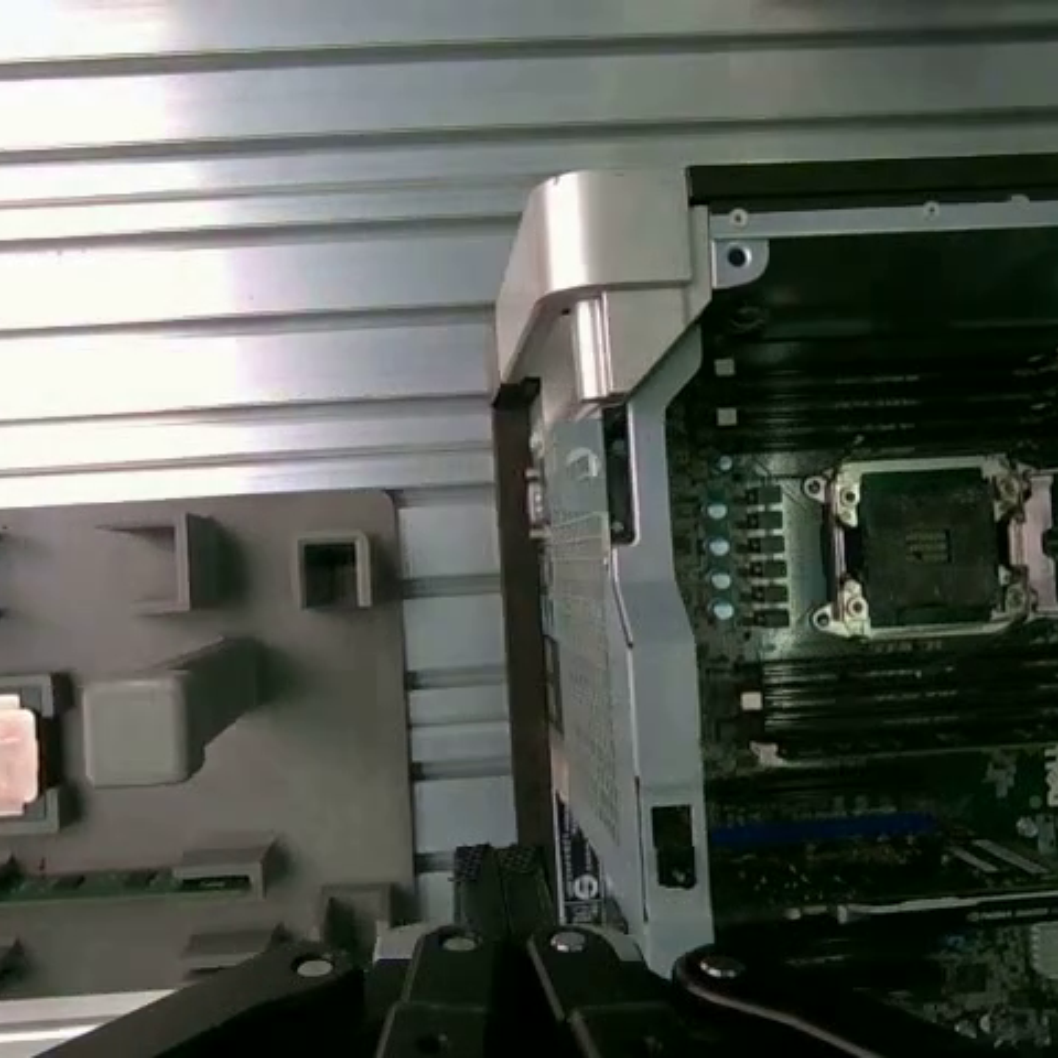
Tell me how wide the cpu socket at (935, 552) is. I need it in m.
The cpu socket at (935, 552): about 0.088 m.
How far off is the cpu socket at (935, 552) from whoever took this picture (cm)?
Maybe 36.7 cm.
